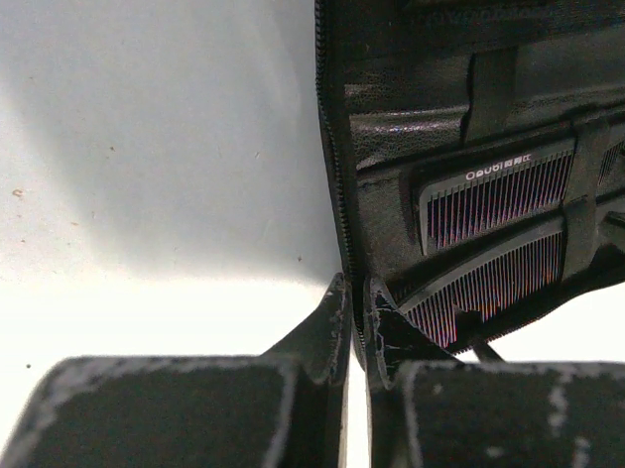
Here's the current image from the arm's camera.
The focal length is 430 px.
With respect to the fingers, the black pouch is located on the right.
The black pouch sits 149 millimeters from the camera.
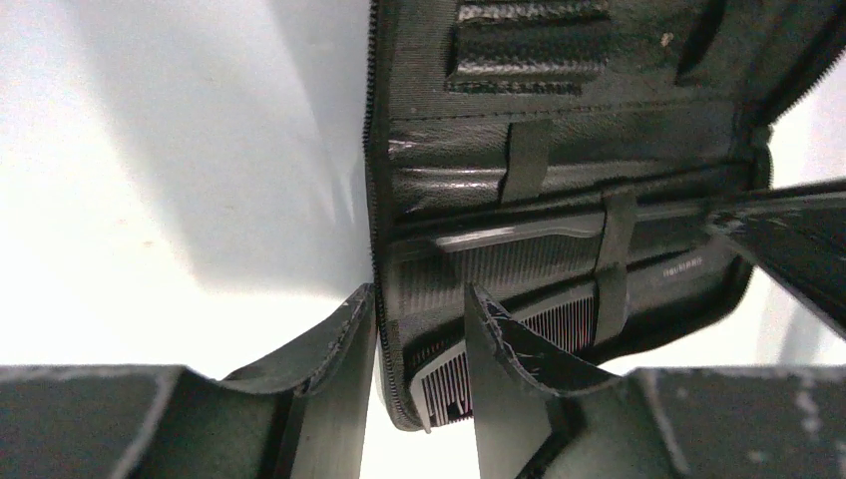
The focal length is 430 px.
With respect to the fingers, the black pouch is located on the right.
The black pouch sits 156 millimeters from the camera.
